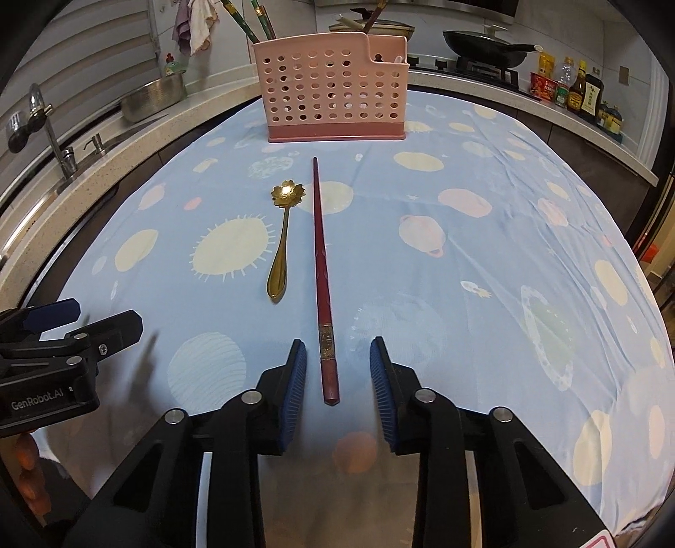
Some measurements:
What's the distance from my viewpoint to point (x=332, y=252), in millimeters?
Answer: The camera sees point (x=332, y=252) at a depth of 168 mm.
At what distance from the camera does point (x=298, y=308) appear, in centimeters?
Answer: Looking through the camera, point (x=298, y=308) is about 14.3 cm away.
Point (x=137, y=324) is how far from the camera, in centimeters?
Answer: Measured from the camera, point (x=137, y=324) is 11.3 cm away.
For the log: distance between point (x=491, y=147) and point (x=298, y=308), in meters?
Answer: Going straight from point (x=491, y=147) to point (x=298, y=308) covers 0.348 m.
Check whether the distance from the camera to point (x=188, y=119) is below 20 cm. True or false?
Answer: false
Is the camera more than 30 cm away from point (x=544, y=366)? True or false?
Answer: false
